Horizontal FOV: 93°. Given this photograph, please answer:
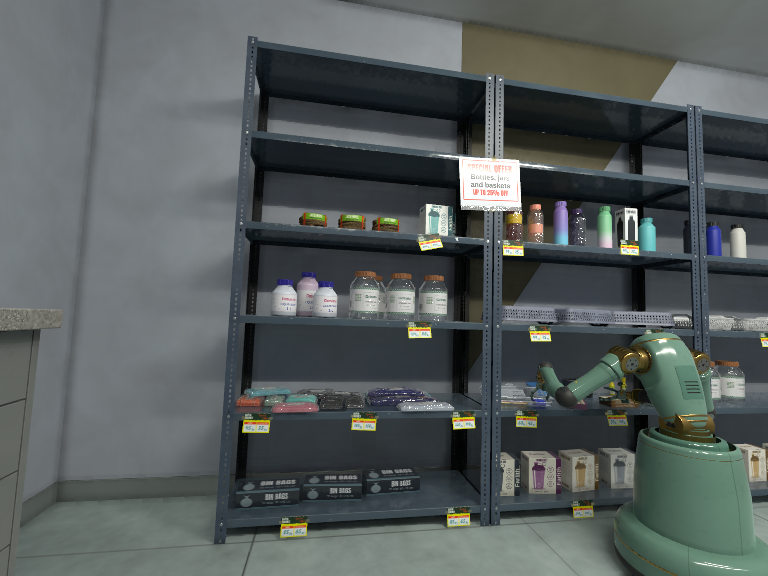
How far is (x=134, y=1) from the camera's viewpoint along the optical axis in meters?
1.947

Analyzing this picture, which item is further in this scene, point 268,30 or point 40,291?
point 268,30

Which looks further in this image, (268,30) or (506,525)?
(268,30)

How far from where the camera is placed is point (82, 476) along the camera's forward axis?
1751 mm

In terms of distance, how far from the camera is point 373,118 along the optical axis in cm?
212.9

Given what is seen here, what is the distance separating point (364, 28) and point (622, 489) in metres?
2.884

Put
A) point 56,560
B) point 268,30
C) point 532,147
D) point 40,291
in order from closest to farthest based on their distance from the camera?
point 56,560, point 40,291, point 268,30, point 532,147

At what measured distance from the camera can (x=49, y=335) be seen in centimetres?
163.8

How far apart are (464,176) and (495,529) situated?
1604mm

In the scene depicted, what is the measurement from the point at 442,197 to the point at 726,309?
208.7 cm

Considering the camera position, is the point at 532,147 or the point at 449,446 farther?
the point at 532,147

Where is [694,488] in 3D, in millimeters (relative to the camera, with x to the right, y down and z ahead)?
(1057, 683, 1249)

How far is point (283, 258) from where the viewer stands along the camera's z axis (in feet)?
6.512

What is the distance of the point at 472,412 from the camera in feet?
5.482

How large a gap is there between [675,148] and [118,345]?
3516mm

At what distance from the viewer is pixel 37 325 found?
0.729 m

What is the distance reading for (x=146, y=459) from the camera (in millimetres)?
1803

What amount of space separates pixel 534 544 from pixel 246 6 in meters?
3.024

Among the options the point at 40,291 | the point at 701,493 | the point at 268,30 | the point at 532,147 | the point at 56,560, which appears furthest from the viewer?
the point at 532,147

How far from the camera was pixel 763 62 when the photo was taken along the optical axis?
252.5 centimetres

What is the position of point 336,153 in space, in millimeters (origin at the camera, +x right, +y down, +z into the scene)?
(-230, -650, 1774)

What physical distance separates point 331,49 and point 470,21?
89.0 cm

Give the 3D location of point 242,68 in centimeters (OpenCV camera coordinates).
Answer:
(-77.9, -120.8, 202.0)
